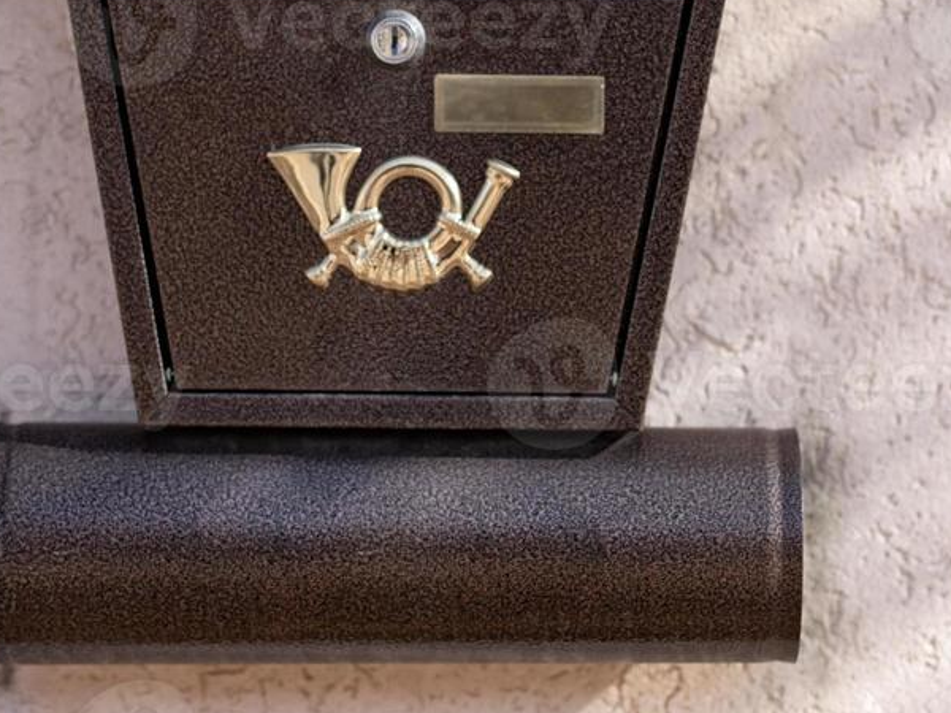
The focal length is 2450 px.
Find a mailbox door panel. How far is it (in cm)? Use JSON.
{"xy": [403, 163], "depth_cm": 102.8}
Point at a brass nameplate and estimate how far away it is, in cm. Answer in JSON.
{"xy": [522, 103], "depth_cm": 103.1}
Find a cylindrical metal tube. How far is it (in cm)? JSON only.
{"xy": [385, 549], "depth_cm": 103.9}
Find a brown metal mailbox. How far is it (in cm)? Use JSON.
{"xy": [393, 137], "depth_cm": 103.2}
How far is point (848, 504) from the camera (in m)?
1.116
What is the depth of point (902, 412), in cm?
111.7
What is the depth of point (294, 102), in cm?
103.3
